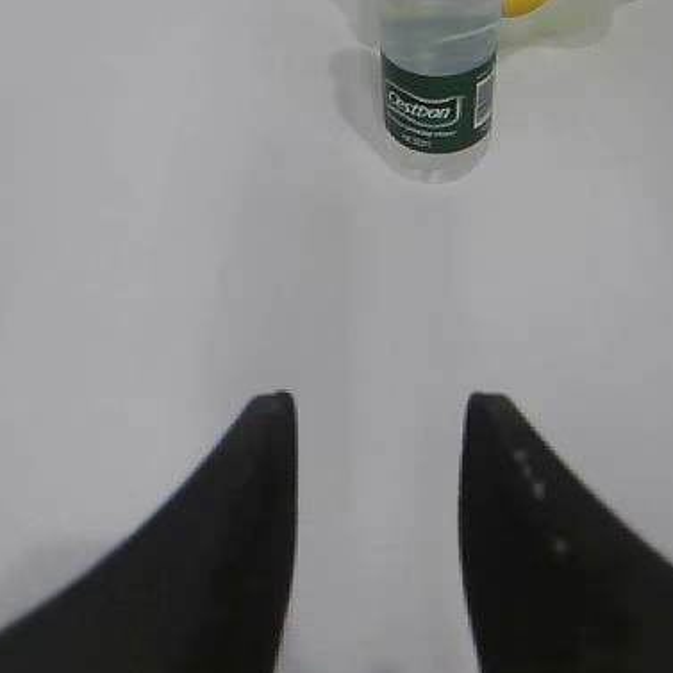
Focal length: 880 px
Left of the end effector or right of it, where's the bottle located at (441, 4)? Right.
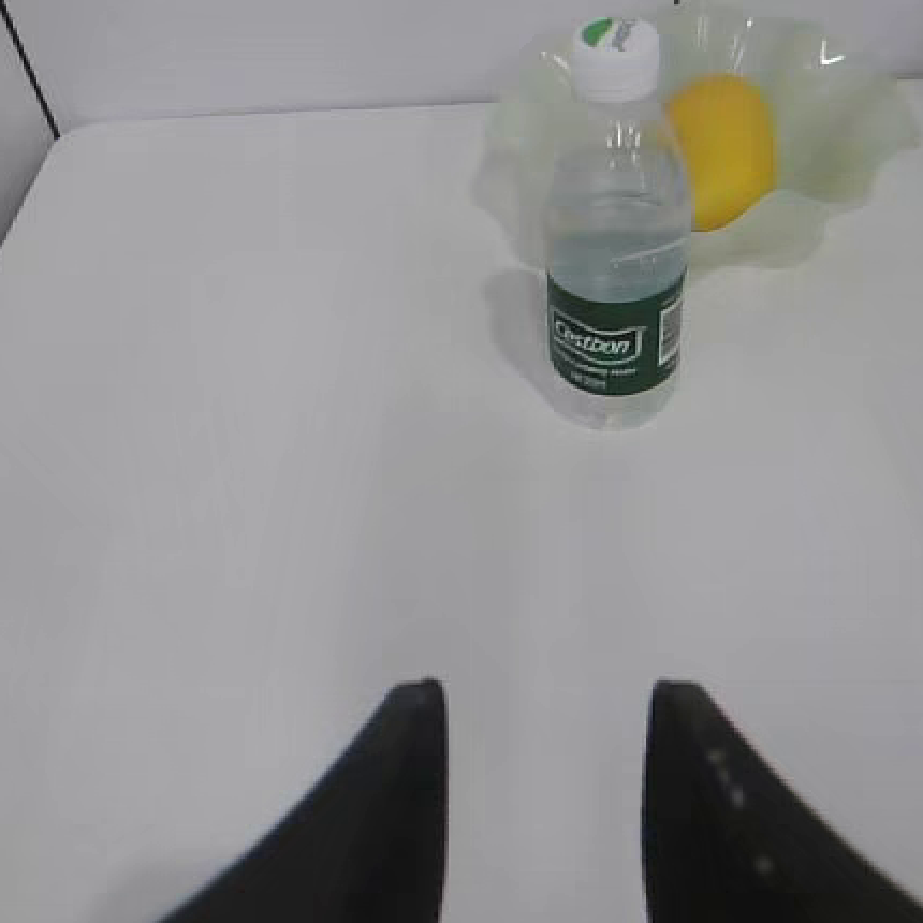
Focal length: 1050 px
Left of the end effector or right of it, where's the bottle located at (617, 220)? Right.
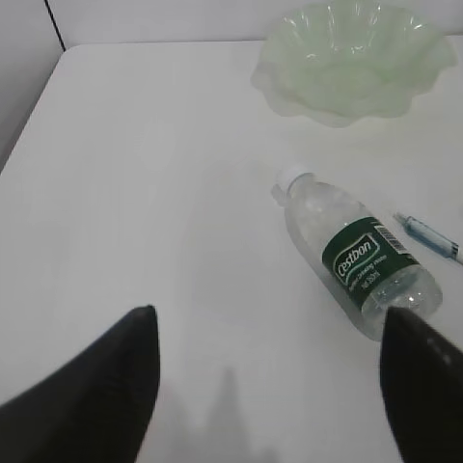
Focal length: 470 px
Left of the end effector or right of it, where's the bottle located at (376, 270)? Right.
